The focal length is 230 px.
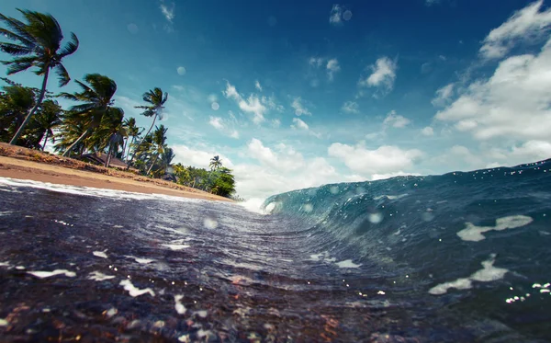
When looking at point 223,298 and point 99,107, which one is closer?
point 223,298

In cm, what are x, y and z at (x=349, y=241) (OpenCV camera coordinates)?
(171, 161, 539)

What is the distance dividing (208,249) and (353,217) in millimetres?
4988

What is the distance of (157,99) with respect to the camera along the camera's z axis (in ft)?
116

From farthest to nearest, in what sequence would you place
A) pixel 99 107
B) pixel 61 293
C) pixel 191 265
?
pixel 99 107
pixel 191 265
pixel 61 293

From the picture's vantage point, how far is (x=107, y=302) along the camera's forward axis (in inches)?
62.9

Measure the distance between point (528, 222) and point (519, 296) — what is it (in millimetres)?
2109

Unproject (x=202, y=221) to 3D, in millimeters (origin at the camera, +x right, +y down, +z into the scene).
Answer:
(-2158, 1466, 6898)

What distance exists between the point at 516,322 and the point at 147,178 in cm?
3258

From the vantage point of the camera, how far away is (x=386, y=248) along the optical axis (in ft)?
14.2

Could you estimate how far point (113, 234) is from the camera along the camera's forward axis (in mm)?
3348

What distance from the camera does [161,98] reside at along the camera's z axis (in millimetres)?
36125

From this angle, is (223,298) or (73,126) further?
(73,126)

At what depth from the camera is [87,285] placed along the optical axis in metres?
1.78

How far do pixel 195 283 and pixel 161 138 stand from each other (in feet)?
145

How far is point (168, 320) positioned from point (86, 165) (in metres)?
23.4

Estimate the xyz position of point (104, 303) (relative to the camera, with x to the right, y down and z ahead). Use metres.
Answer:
(-1.16, 0.90, 1.58)

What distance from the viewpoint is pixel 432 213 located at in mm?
5199

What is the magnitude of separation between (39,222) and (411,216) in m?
6.90

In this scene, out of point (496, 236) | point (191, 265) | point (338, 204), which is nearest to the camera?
point (191, 265)

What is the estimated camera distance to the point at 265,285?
2551 millimetres

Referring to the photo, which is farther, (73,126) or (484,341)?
(73,126)

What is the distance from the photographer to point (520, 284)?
90.3 inches
